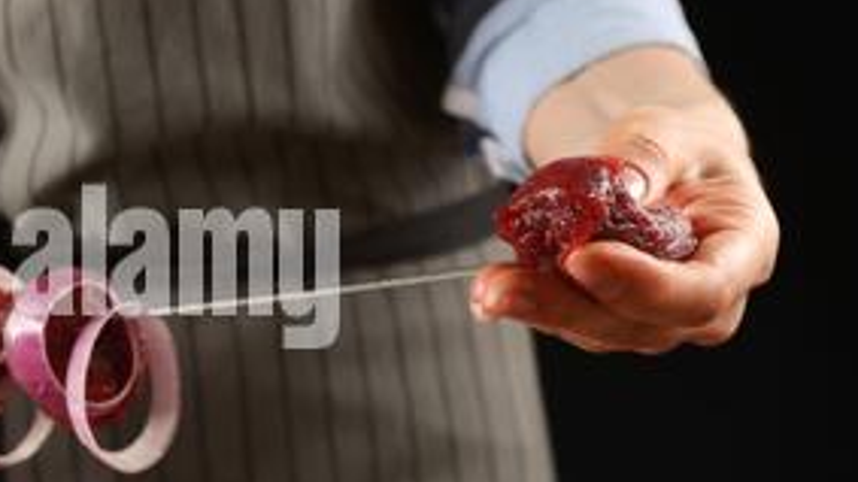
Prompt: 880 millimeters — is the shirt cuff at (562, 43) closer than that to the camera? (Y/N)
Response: N

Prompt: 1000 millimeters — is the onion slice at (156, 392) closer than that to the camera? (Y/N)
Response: N

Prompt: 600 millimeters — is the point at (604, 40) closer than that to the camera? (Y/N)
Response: N

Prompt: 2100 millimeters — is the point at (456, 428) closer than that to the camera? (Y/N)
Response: Y

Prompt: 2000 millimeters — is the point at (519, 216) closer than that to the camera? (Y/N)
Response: Y

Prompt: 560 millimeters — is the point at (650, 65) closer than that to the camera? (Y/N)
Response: N

